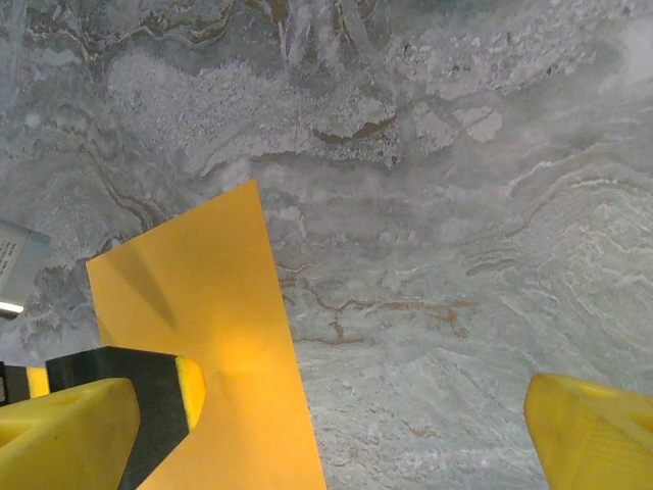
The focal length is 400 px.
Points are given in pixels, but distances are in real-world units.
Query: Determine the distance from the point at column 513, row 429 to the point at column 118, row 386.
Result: The vector from the point at column 513, row 429 to the point at column 118, row 386 has a length of 5.0 inches.
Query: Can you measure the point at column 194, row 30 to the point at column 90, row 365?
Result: Between the point at column 194, row 30 and the point at column 90, row 365, the distance is 7.2 inches.
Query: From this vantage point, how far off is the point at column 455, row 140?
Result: The point at column 455, row 140 is at a depth of 5.7 inches.
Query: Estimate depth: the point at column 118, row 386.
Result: The point at column 118, row 386 has a depth from the camera of 3.4 inches.
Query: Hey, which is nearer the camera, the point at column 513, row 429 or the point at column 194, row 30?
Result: Weighing the point at column 513, row 429 against the point at column 194, row 30 for camera distance, the nearer is the point at column 513, row 429.
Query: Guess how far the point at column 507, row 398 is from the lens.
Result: From the viewpoint of this photo, the point at column 507, row 398 is 5.5 inches away.
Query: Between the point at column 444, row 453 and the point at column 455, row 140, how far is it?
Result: The actual distance between the point at column 455, row 140 and the point at column 444, row 453 is close to 4.7 inches.
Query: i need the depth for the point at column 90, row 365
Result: The distance from the camera to the point at column 90, row 365 is 6.3 inches.
